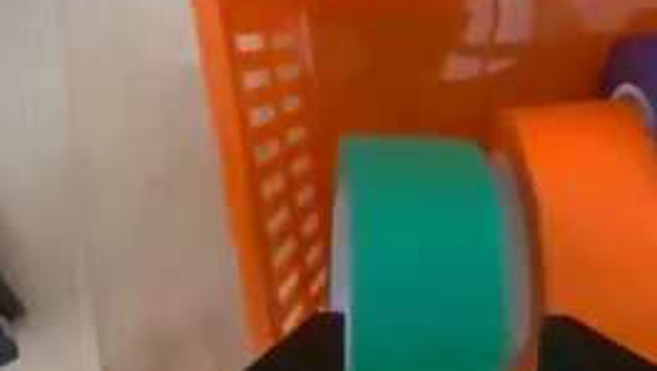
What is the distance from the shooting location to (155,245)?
0.676 ft

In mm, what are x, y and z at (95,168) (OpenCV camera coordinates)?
(-57, -4, 203)

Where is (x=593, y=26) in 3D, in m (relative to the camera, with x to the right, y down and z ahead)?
(0.064, -0.038, 0.191)

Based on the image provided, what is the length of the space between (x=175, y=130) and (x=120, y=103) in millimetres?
15

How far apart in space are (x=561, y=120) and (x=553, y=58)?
44 millimetres

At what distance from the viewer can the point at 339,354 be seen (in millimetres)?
91

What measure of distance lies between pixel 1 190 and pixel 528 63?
13.3 centimetres

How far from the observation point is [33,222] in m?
0.206

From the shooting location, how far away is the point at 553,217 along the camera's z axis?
140 millimetres

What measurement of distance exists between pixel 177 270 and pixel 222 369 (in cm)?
2.9

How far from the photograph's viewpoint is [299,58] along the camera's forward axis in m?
0.190

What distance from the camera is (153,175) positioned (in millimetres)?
203

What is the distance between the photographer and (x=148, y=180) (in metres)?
0.203

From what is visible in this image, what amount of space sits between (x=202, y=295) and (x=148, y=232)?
2.1cm

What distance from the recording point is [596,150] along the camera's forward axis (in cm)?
14.6

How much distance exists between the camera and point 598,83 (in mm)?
193

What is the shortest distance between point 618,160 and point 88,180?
12.7cm

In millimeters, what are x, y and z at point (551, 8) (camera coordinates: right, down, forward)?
(53, -42, 191)
